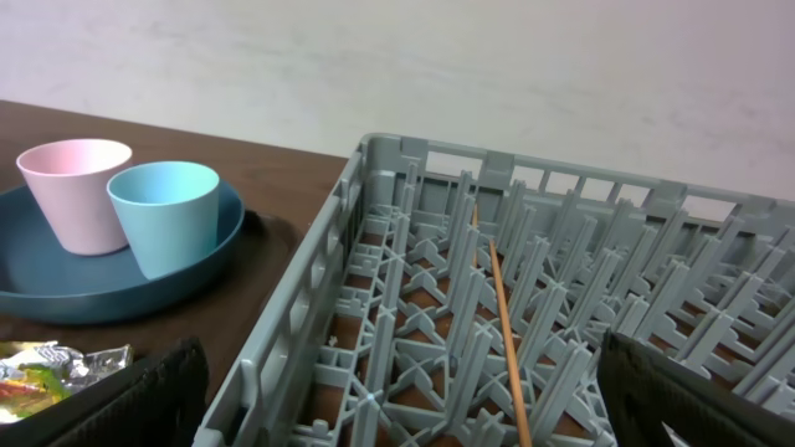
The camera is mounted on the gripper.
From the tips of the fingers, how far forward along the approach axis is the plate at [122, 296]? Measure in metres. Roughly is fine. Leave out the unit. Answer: 0.15
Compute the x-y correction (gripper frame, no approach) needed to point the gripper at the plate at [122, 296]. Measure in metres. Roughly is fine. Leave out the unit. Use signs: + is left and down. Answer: [0.18, 0.08]
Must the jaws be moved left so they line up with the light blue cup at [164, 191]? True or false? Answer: True
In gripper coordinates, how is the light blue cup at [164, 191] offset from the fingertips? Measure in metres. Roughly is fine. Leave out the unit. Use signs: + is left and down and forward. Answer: [0.19, 0.05, 0.24]
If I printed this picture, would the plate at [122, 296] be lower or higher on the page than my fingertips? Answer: Higher
